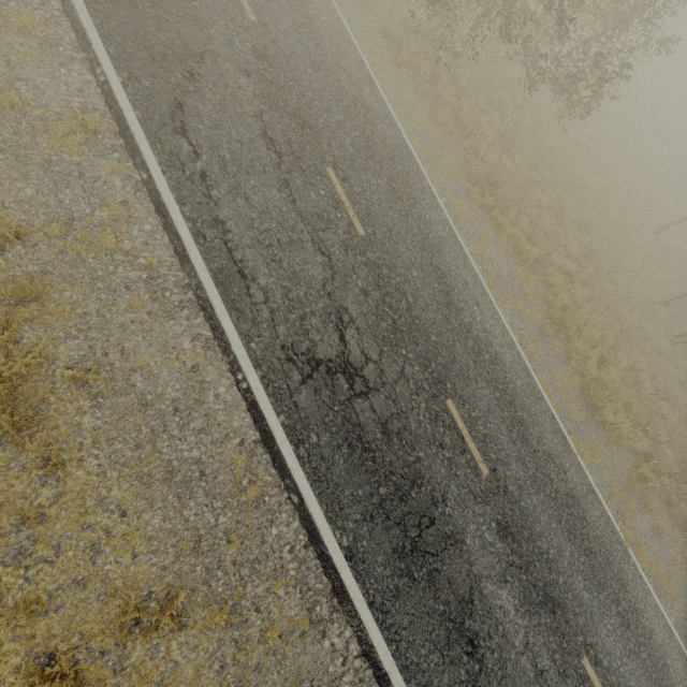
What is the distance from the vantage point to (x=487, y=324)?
912cm

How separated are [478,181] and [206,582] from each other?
12612 mm

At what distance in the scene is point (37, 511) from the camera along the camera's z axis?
13.1 feet

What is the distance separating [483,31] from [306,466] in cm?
1313

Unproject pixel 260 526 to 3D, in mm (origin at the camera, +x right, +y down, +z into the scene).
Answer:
(-1230, 2706, 5078)

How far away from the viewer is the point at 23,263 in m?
4.66

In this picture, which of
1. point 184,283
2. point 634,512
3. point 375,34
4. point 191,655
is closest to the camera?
point 191,655

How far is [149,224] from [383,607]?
7.22 metres

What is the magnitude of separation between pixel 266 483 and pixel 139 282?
12.1ft

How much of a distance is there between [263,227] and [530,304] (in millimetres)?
8813

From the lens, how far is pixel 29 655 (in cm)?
363

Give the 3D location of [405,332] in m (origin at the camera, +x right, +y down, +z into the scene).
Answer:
(1.33, -0.24, 7.42)

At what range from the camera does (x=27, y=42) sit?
5.63m

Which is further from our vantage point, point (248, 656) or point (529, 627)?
point (529, 627)

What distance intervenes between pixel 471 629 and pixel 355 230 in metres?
7.95

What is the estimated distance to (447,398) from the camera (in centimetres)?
741

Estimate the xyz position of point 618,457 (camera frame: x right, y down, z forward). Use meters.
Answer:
(8.59, 3.57, 10.72)

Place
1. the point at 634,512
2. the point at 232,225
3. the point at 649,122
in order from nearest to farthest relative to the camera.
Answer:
1. the point at 232,225
2. the point at 634,512
3. the point at 649,122

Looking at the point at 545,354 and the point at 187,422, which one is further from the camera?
the point at 545,354

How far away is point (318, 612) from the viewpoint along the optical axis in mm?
5090

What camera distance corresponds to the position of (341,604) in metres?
5.24

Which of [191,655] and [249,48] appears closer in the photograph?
[191,655]
